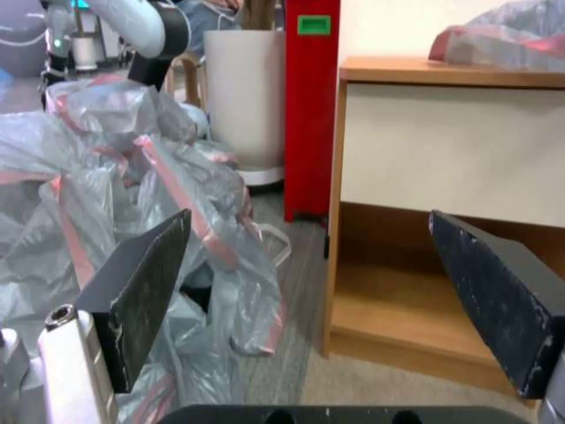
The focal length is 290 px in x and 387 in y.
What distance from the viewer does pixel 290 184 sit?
103.0cm

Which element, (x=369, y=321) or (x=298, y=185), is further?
(x=298, y=185)

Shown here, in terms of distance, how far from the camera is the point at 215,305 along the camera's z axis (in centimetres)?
54.7

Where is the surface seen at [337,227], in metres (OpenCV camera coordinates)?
(0.098, 0.020, 0.519)

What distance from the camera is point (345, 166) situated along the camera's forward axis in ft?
1.553

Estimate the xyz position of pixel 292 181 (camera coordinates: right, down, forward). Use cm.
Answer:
(3.6, -8.1, 102.6)

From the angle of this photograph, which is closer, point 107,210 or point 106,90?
point 107,210

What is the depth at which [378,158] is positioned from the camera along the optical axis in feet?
1.493

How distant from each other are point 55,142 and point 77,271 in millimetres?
243

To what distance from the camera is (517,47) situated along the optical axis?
361 millimetres

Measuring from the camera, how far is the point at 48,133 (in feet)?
1.749

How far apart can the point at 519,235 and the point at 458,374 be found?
0.872ft

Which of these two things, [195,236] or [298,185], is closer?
[195,236]

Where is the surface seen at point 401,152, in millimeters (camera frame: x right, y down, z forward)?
(183, -69, 443)

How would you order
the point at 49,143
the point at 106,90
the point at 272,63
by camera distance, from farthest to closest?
the point at 272,63 > the point at 106,90 > the point at 49,143

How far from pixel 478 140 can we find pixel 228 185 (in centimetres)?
63.5

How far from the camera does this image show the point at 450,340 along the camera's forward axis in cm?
56.3

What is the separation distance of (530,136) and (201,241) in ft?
1.796

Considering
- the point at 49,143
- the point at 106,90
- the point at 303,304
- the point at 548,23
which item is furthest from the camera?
the point at 106,90

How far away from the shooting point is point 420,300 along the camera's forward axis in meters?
0.647

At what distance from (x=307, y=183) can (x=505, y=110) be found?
667mm

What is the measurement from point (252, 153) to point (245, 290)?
22.47 inches

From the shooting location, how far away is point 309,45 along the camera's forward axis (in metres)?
0.880
